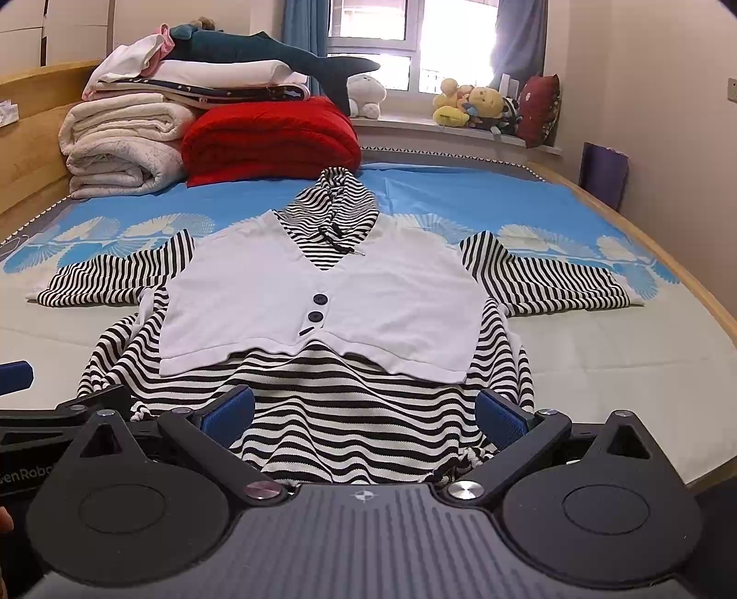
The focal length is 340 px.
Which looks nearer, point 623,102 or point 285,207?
point 285,207

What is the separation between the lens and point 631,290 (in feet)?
1.759

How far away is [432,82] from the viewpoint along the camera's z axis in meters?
1.967

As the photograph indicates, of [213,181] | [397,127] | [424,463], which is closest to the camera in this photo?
[424,463]

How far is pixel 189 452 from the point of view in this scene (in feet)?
0.217

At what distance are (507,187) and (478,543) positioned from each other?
121.4cm

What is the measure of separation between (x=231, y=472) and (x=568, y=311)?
0.562 meters

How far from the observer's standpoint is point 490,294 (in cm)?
49.6

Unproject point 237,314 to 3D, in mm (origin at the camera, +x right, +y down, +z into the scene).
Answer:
(-175, 7, 447)

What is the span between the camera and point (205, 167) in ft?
3.158

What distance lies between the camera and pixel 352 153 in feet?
3.249

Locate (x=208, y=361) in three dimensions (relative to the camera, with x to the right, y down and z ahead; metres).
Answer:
(-0.183, 0.060, 0.367)

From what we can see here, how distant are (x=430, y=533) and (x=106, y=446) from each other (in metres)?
0.082

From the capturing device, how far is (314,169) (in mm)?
1000

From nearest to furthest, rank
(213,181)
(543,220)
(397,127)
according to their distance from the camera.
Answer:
(543,220), (213,181), (397,127)

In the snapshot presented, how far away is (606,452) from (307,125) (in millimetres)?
1041

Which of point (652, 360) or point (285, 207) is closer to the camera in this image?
point (652, 360)

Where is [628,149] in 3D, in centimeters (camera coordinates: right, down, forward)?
(116.1, -71.1, 107.8)

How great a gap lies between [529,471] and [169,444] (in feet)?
0.286

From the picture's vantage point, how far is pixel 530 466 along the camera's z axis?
6.4cm

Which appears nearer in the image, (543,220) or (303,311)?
(303,311)

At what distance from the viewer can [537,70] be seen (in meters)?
1.485

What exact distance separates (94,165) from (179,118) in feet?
1.300
